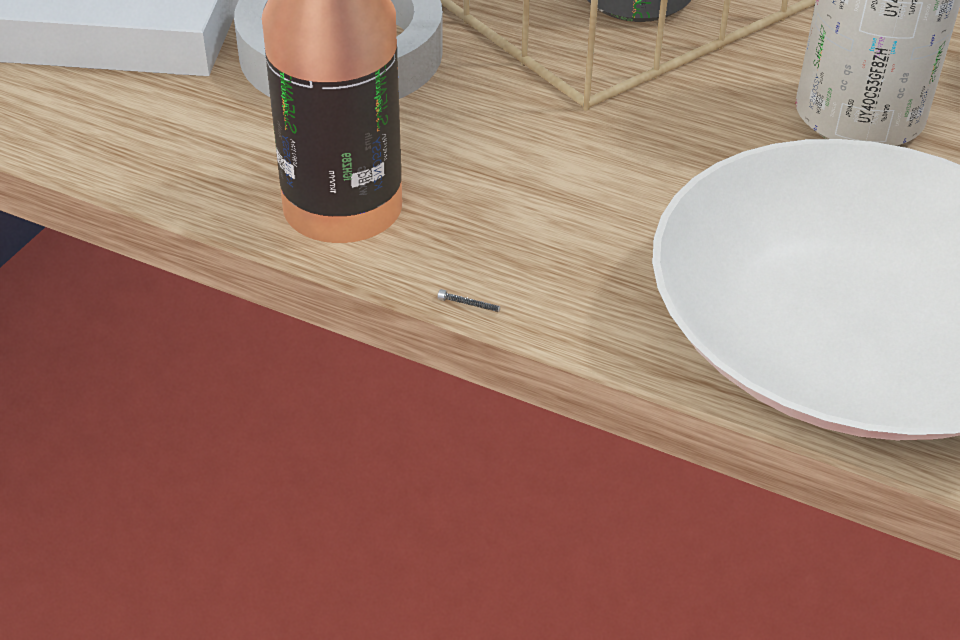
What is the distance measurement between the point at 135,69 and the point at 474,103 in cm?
17.2

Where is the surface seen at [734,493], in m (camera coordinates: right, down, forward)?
(0.253, 0.173, 1.384)

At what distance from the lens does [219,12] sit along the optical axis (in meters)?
0.707

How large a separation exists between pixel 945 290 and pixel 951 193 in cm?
4.3

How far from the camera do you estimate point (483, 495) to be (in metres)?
1.378

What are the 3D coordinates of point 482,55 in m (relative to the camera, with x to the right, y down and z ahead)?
(0.001, -0.136, 0.715)

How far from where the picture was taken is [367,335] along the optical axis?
0.599 meters

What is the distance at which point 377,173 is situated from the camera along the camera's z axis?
0.590m

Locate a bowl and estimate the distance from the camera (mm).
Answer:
[824,282], 587 mm

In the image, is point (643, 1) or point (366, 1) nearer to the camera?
point (366, 1)

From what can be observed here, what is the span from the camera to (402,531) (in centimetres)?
134.5

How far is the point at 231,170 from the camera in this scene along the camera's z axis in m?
0.644

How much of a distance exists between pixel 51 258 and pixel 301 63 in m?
1.162

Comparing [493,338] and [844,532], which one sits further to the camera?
[844,532]

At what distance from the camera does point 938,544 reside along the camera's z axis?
524mm

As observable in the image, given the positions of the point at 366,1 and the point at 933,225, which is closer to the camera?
the point at 366,1

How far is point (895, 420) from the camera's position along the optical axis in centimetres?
52.7

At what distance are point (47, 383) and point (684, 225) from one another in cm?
106.3
